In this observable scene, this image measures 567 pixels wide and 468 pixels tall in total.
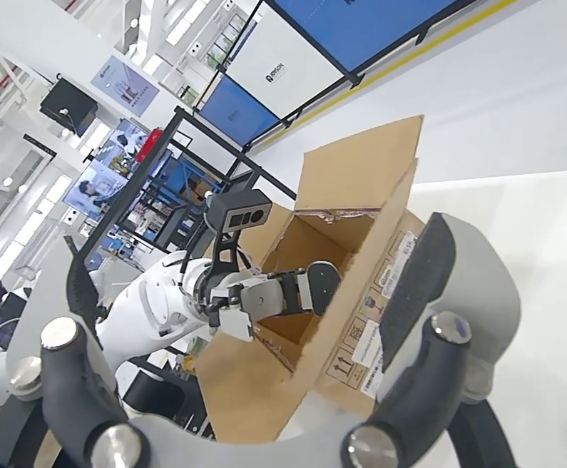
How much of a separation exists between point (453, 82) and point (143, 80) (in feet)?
10.72

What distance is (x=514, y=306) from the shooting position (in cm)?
8.3

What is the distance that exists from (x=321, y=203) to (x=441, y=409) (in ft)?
1.75

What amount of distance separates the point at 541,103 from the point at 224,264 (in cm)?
152.4

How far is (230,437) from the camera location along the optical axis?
417 mm

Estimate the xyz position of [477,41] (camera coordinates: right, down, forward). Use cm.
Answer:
(113.8, -110.9, 194.6)

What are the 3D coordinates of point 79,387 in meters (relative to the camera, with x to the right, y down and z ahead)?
(-0.043, 0.032, 0.071)

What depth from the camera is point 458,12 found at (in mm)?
2361

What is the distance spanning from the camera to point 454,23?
7.580ft

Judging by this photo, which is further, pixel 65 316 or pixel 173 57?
pixel 173 57

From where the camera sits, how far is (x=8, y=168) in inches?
199.59

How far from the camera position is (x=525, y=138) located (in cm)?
131.9

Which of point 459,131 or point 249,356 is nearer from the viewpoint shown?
point 249,356

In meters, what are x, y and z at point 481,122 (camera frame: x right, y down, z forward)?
(0.898, -0.492, 1.566)

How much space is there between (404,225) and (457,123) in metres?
1.57

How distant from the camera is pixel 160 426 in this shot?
67 millimetres

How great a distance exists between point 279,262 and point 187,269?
0.881ft

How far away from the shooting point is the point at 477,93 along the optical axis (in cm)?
170.2

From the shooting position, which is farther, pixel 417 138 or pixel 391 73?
pixel 391 73

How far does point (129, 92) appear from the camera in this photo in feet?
12.14

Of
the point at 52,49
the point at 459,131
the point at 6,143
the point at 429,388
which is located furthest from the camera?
the point at 6,143

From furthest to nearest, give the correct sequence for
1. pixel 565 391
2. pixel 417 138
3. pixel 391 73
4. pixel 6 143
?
pixel 6 143 > pixel 391 73 > pixel 417 138 > pixel 565 391

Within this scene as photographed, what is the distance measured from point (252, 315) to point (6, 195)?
6.56 m
